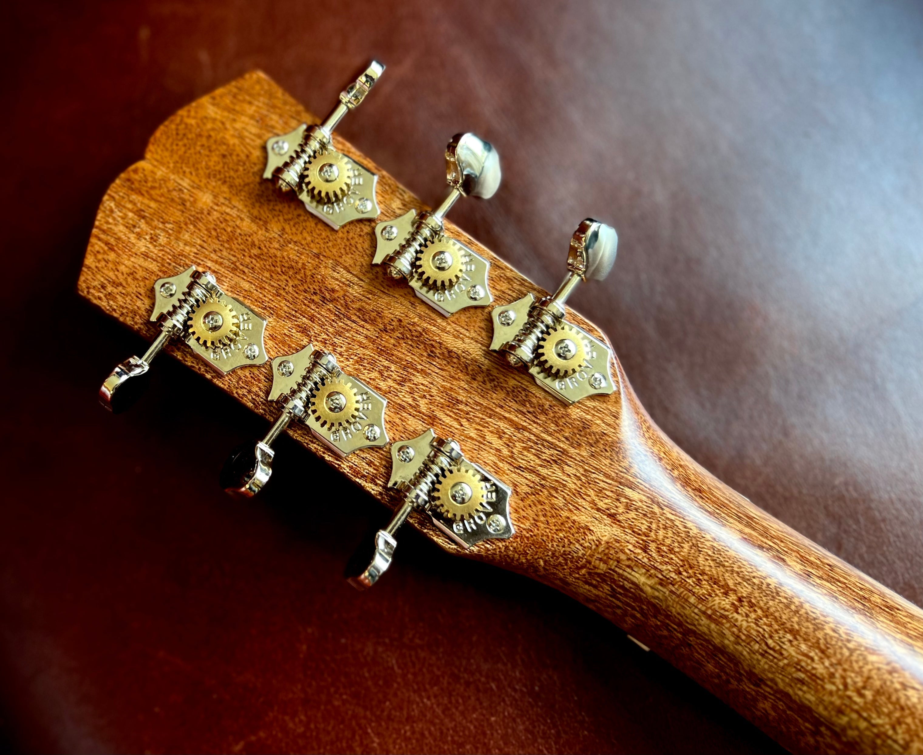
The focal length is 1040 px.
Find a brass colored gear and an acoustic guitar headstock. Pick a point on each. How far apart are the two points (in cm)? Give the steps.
Brass colored gear: pixel (460, 492), depth ≈ 26.8 cm
Acoustic guitar headstock: pixel (356, 314), depth ≈ 28.3 cm
Offset across the image ≈ 5.5 cm
Depth offset = 28.3 - 26.8 = 1.5 cm
Distance = √(offset across the image² + depth offset²) = √(5.5² + 1.5²) = 5.7 cm
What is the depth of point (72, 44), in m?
0.344
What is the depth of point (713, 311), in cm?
32.3
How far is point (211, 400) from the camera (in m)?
0.321
